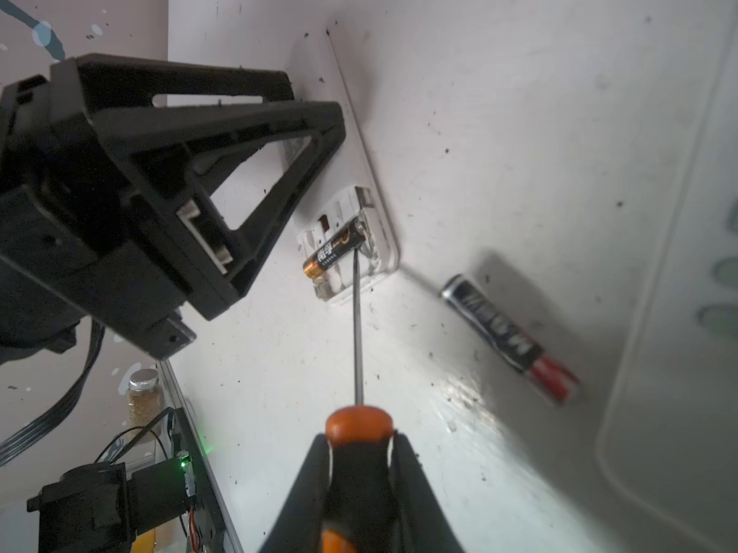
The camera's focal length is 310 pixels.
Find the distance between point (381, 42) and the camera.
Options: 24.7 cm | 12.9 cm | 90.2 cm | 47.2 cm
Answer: 12.9 cm
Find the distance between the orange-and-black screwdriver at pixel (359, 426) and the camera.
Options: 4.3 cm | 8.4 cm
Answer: 8.4 cm
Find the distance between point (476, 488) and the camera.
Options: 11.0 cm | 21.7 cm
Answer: 11.0 cm
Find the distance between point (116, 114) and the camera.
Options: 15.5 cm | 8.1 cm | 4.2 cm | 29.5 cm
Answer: 8.1 cm
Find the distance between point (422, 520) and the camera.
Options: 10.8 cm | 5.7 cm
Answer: 5.7 cm
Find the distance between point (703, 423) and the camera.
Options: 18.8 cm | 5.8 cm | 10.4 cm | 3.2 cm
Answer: 5.8 cm
